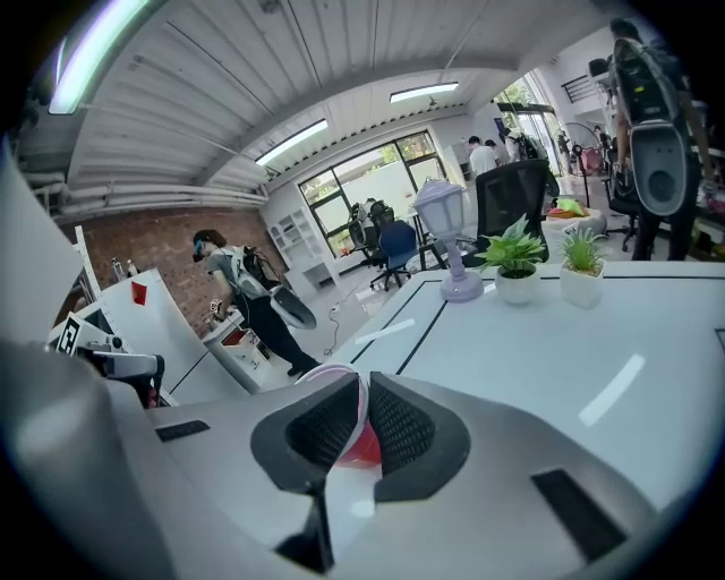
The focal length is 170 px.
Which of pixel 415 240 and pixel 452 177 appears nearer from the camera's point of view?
pixel 415 240

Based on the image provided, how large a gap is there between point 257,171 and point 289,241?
166.8 centimetres

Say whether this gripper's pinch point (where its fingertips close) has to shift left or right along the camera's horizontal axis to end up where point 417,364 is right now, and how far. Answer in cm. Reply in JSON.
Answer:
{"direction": "right", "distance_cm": 7.2}

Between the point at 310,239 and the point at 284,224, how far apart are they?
724 millimetres

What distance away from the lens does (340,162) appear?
135.09 inches

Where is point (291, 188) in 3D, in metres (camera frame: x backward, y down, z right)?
(-3.426, -2.353, -1.640)

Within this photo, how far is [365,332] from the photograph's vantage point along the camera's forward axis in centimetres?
29.9

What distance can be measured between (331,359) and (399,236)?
1902 mm

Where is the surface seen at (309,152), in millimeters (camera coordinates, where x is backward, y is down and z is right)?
(-3019, -2999, -1152)

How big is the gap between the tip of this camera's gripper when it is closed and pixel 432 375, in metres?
0.111

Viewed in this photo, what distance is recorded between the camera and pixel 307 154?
3065mm

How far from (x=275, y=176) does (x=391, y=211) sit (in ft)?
10.035

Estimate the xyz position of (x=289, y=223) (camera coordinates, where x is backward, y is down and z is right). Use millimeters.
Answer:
(-3650, -1564, -1712)

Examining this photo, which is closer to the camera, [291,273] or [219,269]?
[219,269]

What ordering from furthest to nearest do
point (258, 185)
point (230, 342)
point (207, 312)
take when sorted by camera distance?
point (258, 185)
point (207, 312)
point (230, 342)

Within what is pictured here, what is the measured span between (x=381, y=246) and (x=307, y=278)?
8.169ft

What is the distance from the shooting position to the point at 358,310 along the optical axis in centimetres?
222.8

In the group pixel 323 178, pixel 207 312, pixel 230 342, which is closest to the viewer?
pixel 230 342

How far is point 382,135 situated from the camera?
3.100 metres

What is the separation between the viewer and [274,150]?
1883 millimetres

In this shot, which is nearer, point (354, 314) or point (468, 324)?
point (468, 324)

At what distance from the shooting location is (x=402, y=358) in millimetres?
210

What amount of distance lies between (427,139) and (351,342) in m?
5.060

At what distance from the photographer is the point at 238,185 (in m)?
2.618

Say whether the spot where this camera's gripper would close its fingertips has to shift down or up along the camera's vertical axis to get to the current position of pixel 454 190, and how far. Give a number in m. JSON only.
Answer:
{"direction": "up", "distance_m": 0.183}

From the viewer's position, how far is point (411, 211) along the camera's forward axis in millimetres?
3579

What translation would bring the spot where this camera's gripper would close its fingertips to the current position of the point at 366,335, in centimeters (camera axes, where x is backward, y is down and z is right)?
(-18.2, 2.4, 1.3)
